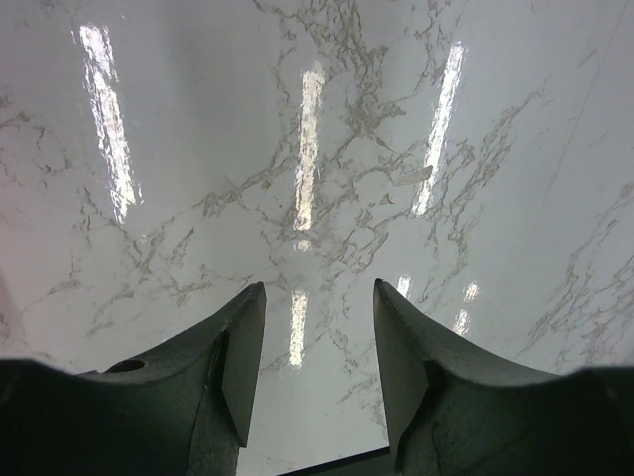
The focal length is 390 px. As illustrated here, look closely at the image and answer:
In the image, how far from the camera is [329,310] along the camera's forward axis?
27.2 centimetres

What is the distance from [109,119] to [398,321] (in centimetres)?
15.1

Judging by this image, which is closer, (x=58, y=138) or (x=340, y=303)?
(x=58, y=138)

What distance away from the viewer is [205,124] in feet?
0.60

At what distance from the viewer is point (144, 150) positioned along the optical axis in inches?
7.19

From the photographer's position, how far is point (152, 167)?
0.19 metres

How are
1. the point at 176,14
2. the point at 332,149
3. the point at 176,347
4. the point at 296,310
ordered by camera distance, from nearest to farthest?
the point at 176,347, the point at 176,14, the point at 332,149, the point at 296,310

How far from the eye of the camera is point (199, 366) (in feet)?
0.24

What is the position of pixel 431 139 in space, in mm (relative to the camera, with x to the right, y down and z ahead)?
(66, -57, 224)

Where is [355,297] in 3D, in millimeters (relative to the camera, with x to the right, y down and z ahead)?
(27, 41, 273)

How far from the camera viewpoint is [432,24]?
0.19 metres

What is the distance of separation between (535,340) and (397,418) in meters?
0.34

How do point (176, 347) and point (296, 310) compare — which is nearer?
point (176, 347)

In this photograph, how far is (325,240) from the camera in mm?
240

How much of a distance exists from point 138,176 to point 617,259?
1.284ft

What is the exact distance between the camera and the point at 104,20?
0.15 metres

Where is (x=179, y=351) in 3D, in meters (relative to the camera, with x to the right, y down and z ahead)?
(-0.029, 0.024, 0.082)

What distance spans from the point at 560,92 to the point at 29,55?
271 mm

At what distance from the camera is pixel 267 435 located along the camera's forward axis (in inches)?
12.92

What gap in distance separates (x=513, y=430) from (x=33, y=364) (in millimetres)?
53

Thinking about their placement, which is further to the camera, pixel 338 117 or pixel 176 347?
pixel 338 117

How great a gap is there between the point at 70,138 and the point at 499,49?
21.6cm

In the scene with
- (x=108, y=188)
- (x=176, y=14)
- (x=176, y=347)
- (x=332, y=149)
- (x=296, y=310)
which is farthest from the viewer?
(x=296, y=310)
